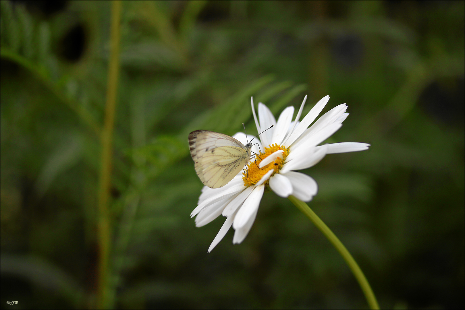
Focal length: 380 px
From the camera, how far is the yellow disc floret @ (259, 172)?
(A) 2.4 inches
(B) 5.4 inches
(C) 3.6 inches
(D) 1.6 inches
B
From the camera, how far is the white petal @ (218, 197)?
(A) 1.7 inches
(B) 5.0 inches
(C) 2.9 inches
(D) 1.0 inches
B
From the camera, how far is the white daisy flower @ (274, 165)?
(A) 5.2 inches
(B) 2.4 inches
A
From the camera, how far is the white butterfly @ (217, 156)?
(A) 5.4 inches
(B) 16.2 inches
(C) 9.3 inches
A
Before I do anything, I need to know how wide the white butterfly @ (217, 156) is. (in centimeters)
2.1 centimeters.
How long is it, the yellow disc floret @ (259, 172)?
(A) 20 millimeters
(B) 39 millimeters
A
